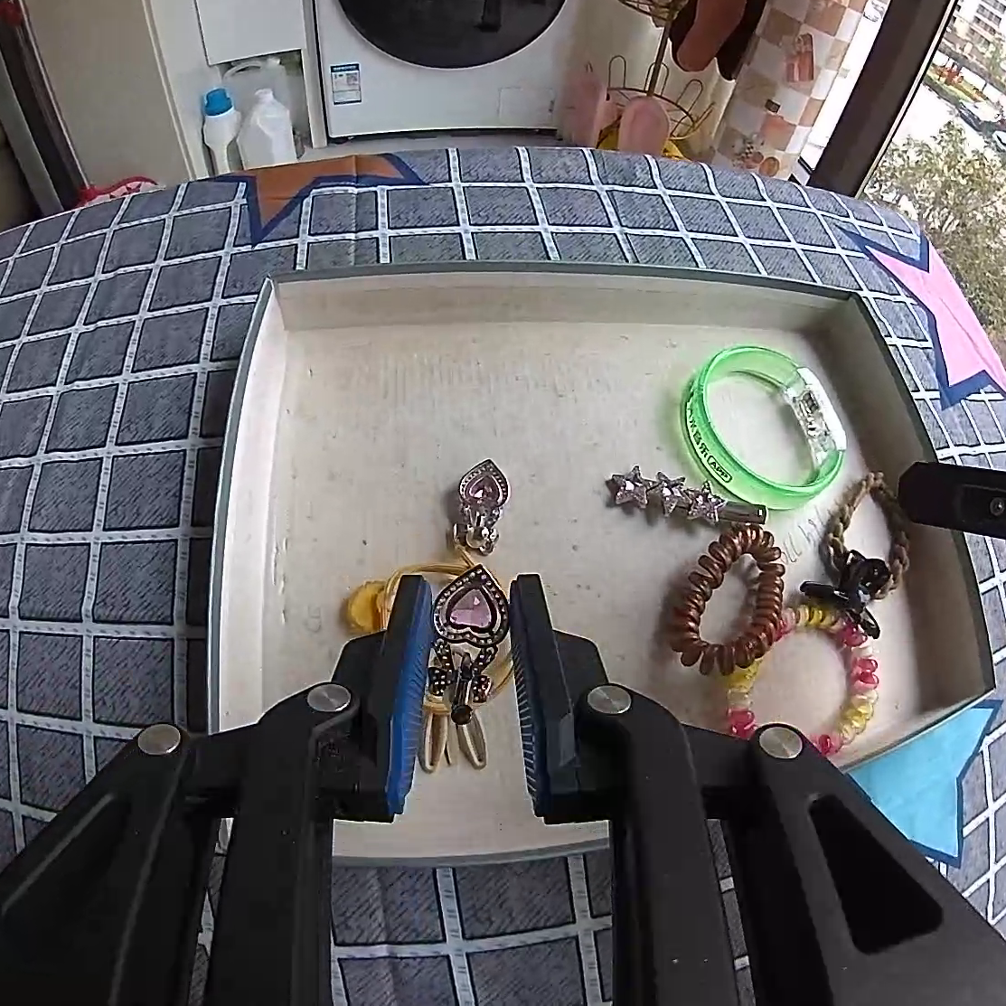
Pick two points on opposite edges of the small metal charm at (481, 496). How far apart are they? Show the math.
Real size ≈ 3.3 cm
Opposite edges: (469, 548), (491, 460)
Apparent size = √((491 - 469)² + (548 - 460)²) = 91 px
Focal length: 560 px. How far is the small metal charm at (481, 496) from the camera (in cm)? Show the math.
Distance from the camera = focal length · real size / apparent size = 560 · 3.3 / 91 = 20.3 cm
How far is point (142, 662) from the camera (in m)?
0.168
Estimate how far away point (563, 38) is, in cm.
99.9
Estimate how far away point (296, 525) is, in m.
0.195
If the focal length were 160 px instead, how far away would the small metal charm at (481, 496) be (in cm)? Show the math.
Distance from the camera = focal length · real size / apparent size = 160 · 3.3 / 91 = 5.8 cm
